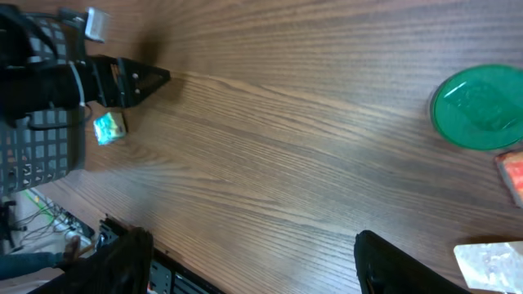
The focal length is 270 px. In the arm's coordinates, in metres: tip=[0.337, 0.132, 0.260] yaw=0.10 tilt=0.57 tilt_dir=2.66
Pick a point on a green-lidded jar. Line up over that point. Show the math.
Green-lidded jar: at (476, 103)
Where the gripper would land: (362, 150)
Offset right in the picture ≈ 0.092 m
Offset up in the picture ≈ 0.054 m
Picture right, in the arm's axes = (cos(yaw), sin(yaw)) = (cos(0.10), sin(0.10)) = (0.995, 0.100)
Picture up, in the arm's axes = (-sin(yaw), cos(yaw)) = (-0.100, 0.995)
Move = offset right × picture right + offset up × picture up = 0.092 × (0.995, 0.100) + 0.054 × (-0.100, 0.995) = (0.086, 0.063) m
Goal = tip + move = (0.337, 0.132) + (0.086, 0.063) = (0.423, 0.195) m
Length of the move = √(0.086² + 0.063²) = 0.107 m
Lined up already (within 0.02 m)? 0.107 ≥ 0.02, so no
